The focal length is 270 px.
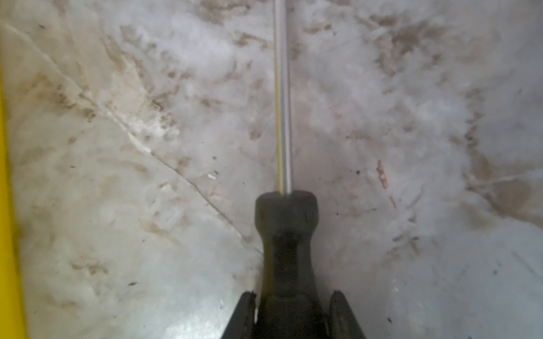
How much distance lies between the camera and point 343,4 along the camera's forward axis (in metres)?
0.086

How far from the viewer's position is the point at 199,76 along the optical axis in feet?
0.323

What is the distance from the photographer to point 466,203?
85 millimetres

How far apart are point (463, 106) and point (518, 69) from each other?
2.0 cm

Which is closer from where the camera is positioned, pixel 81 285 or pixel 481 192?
pixel 481 192

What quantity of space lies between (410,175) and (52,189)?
13.7 cm

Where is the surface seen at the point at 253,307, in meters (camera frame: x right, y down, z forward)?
(-0.005, 0.039, 0.084)

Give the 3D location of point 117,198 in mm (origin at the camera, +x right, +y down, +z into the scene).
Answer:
(-59, 10, 110)

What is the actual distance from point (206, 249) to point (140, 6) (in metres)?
0.089

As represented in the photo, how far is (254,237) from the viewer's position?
101mm

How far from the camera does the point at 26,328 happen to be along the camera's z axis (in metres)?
0.123

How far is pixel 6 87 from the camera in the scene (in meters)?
0.114

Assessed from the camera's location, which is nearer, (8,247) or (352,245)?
(352,245)

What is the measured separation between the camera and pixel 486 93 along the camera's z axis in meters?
0.080

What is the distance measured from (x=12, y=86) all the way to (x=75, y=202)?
0.051 metres

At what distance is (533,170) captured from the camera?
0.080 meters

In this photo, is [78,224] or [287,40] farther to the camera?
[78,224]

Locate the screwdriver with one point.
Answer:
[285,232]
